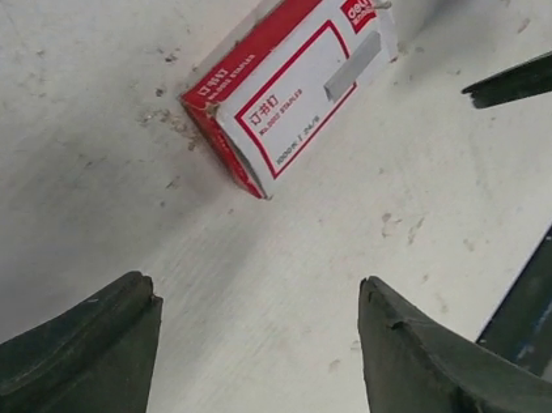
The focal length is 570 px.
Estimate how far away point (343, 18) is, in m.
0.167
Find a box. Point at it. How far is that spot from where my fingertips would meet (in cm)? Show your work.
Where the fingertips would meet: at (254, 285), depth ≈ 14.9 cm
Box: at (267, 97), depth ≈ 15.9 cm
Forward = object depth − fingertip depth = 15.9 − 14.9 = 1.0 cm
Right of the fingertips ≈ 0.3 cm
Down from the fingertips ≈ -5.2 cm
Total distance = √(forward² + right² + down²) = √(1.0² + 0.3² + (-5.2)²) = 5.3 cm
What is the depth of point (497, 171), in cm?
30.4
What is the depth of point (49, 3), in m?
0.130
